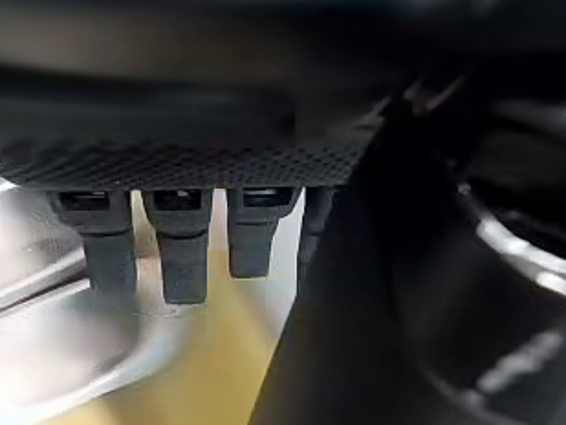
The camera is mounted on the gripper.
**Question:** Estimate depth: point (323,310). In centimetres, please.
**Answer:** about 6.5 centimetres

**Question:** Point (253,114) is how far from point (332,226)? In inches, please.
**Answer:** about 0.6 inches

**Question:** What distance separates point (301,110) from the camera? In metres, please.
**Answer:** about 0.063 metres

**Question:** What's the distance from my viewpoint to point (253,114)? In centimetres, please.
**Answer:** about 6.3 centimetres

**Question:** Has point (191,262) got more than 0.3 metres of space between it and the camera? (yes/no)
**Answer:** no

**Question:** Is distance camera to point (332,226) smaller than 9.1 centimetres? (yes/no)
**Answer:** yes

